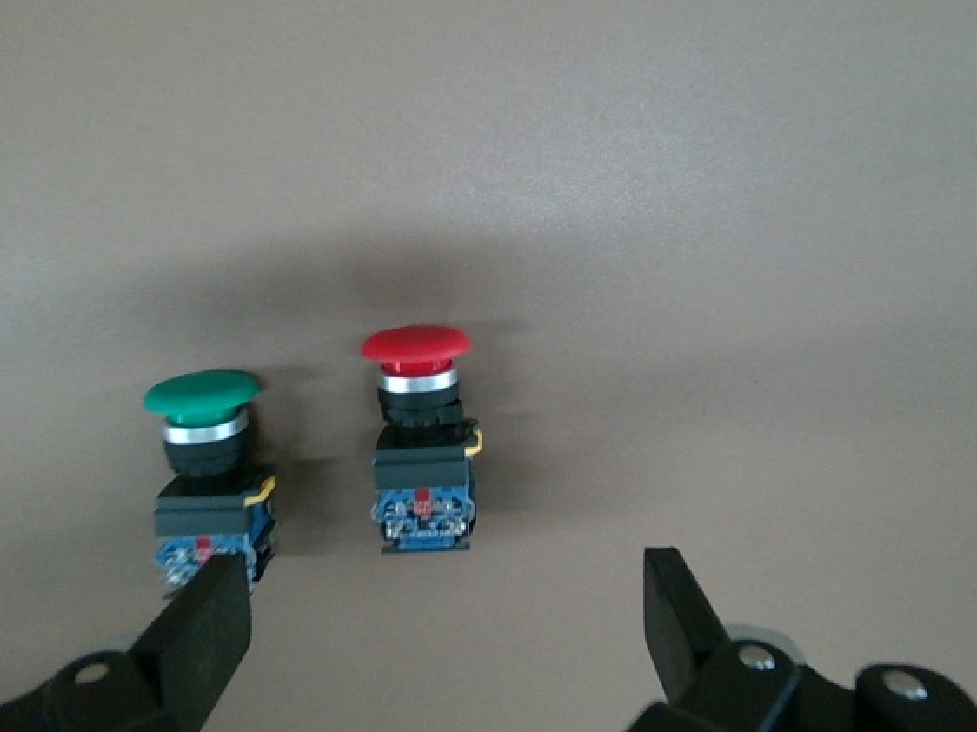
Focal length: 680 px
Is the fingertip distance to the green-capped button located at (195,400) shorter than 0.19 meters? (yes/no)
Yes
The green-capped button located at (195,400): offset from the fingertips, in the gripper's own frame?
Left by 0.092 meters / up by 0.022 meters / forward by 0.075 meters
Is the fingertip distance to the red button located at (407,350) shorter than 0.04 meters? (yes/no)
No
